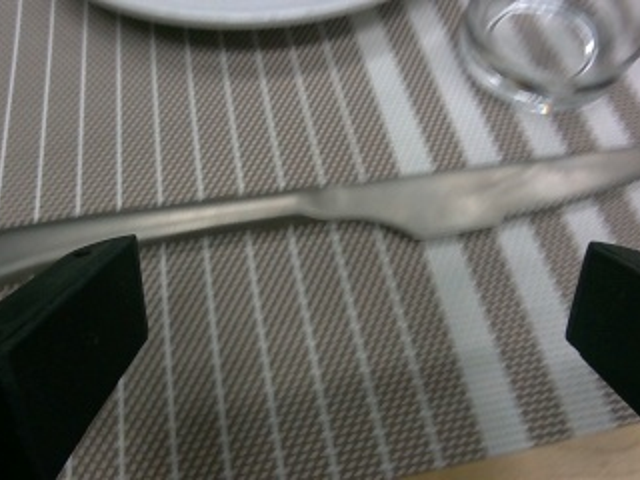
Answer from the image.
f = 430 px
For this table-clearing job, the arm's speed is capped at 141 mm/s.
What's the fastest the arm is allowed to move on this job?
141 mm/s

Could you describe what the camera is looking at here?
A metal table knife lies across a brown-grey woven mat with white stripes. Part of a white, rounded dish and a clear glass show at the top, and a strip of light wood-coloured surface shows at the bottom right. Dark gripper fingers poke in from the left and right edges.

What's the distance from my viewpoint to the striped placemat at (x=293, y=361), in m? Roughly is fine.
0.11 m

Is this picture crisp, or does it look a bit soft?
A bit soft and blurry

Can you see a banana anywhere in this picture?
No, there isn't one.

